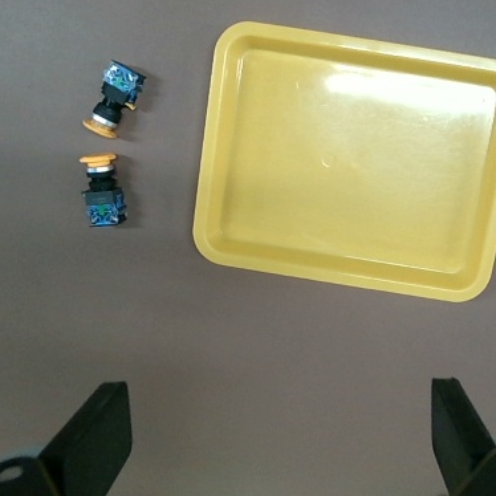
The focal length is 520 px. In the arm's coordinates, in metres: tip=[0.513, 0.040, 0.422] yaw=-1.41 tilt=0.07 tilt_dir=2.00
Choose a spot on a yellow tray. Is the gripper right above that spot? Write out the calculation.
Yellow tray: at (358, 277)
Going straight down, the gripper lands at: (326, 203)
Gap right in the picture ~ 0.036 m
Gap up in the picture ~ -0.081 m
Picture right, in the arm's axes = (cos(yaw), sin(yaw)) = (cos(-1.41), sin(-1.41)) = (0.160, -0.987)
Picture up, in the arm's axes = (-sin(yaw), cos(yaw)) = (0.987, 0.160)
Move = gap right * picture right + gap up * picture up = 0.036 * (0.160, -0.987) + (-0.081) * (0.987, 0.160) = (-0.074, -0.048) m
New position = tip + move = (0.513, 0.040) + (-0.074, -0.048) = (0.439, -0.008) m
Length of the move = sqrt((-0.074)**2 + (-0.048)**2) = 0.088 m
Lined up (within 0.02 m)? 0.088 >= 0.02, so no
